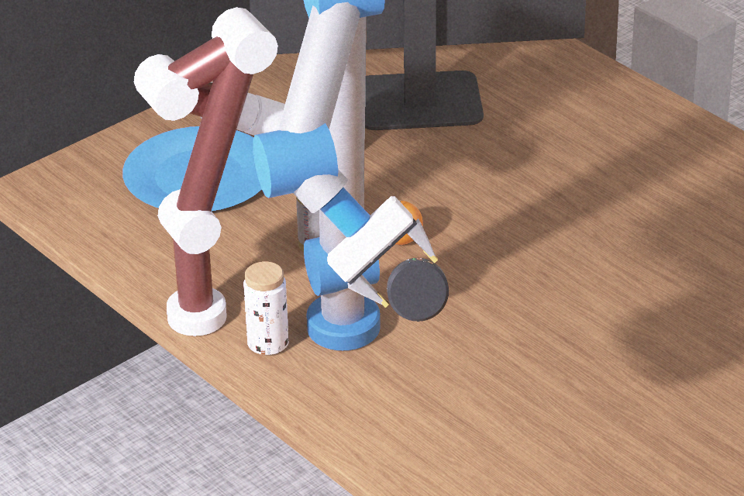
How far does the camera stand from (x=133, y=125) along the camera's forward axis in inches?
163.51

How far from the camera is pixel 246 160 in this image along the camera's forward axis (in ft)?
13.275

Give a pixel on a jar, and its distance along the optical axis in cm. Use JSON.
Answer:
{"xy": [266, 308], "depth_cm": 356.8}

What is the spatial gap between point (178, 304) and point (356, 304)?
0.289m

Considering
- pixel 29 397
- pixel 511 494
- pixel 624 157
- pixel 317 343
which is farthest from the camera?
pixel 29 397

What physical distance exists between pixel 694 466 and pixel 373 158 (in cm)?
93.3

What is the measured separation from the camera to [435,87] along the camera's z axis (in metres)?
4.144

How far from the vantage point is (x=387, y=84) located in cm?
422.7

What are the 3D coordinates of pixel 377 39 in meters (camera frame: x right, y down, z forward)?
(0.009, -0.368, 4.107)

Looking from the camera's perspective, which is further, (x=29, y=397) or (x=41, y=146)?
(x=29, y=397)

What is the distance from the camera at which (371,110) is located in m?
4.161

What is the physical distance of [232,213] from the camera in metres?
3.935

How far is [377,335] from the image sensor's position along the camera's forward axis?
3.657m

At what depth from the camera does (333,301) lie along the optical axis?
3607 millimetres

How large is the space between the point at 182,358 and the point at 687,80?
1706 millimetres

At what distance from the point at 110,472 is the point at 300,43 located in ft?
2.989

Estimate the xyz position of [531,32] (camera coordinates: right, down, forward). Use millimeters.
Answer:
(282, -383, 4120)
